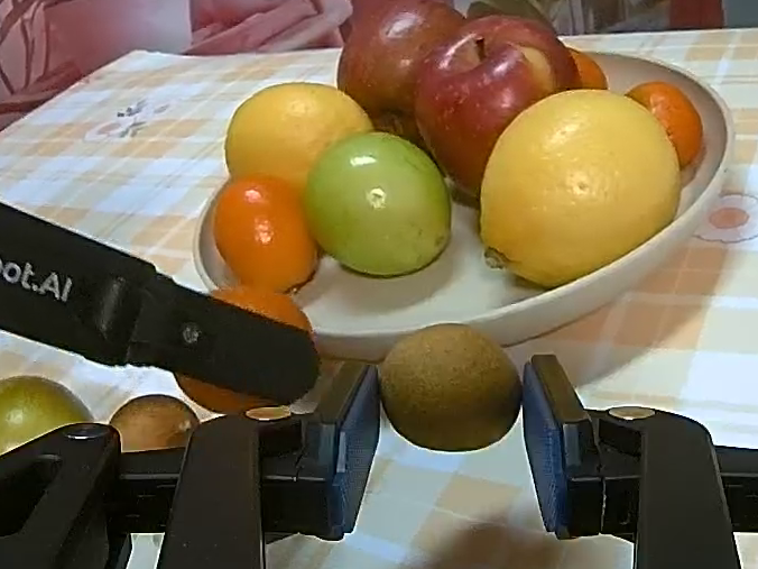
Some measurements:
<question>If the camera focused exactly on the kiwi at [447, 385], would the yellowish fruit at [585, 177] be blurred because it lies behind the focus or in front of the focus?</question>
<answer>behind the focus</answer>
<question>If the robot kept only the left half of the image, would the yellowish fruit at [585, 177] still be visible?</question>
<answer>no</answer>
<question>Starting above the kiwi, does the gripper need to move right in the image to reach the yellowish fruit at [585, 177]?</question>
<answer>yes</answer>
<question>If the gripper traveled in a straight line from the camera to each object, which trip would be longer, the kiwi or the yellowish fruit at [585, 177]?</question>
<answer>the yellowish fruit</answer>
